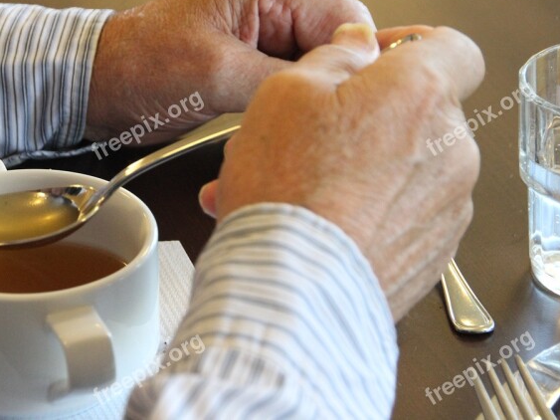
What is the distance between the camera and the point at <411, 280>, in cm?
Roughly 57.1 cm
Depth reading at the metal spoon at <55, 201>, in cm?
Roughly 65.0 cm
Next, the distance between the fork at <511, 394> and the metal spoon at <55, 201>. Measure in cm.
Roughly 19.1 cm
The fork is how far from the camera, in cm?
Roughly 60.6 cm
The shirt cuff at <280, 326> — depth, in cm?
Roughly 51.5 cm
From where this photo was taken, how far away is the white ceramic cup, in cm?
Roughly 57.3 cm
Of the point at <46, 234> and the point at <71, 41>, which has the smaller depth?
The point at <46, 234>
